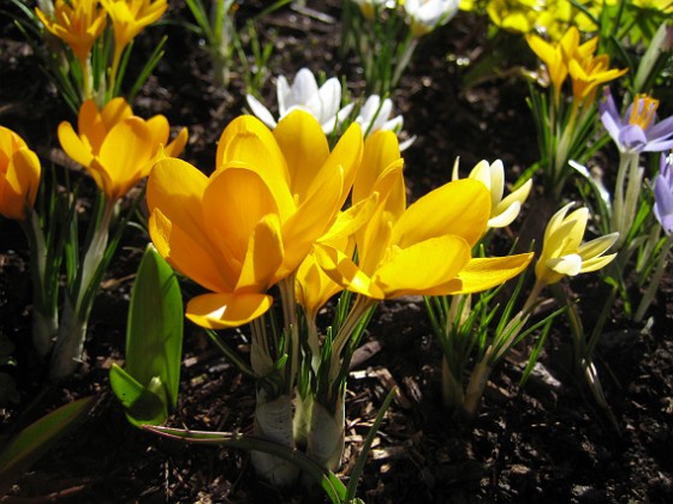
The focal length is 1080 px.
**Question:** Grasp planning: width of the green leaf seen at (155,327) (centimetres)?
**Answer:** Roughly 1.7 centimetres

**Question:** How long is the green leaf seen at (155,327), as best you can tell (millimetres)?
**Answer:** Roughly 49 millimetres

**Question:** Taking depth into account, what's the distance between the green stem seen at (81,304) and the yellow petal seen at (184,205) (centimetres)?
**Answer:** Roughly 9.8 centimetres

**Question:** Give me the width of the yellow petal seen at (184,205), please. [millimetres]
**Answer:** Roughly 15 millimetres

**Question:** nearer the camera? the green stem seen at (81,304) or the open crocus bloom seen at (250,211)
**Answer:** The open crocus bloom

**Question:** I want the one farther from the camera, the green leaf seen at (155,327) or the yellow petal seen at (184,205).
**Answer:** The green leaf

